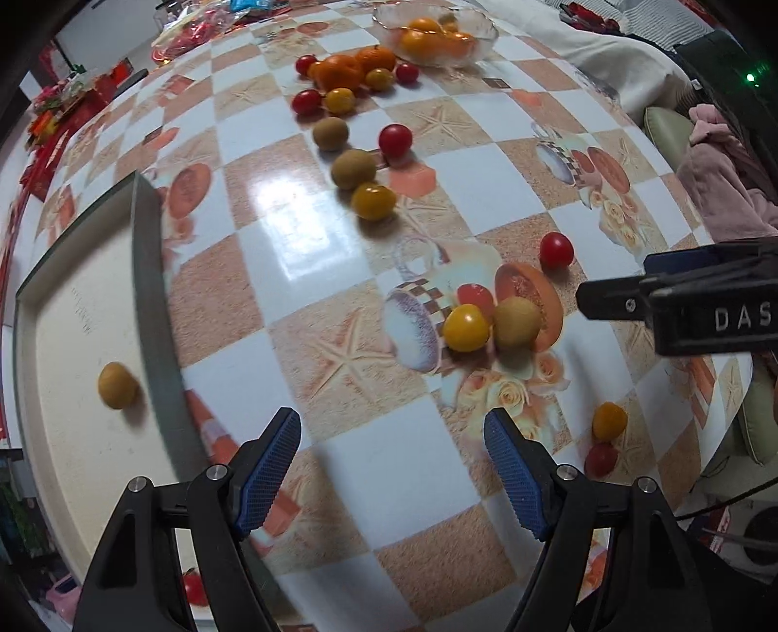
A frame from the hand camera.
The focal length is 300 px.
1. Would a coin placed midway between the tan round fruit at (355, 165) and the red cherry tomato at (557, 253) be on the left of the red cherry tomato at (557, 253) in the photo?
yes
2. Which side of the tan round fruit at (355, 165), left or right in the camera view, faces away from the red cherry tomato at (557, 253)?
left
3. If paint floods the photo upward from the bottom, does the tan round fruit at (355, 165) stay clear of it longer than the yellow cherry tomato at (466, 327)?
yes
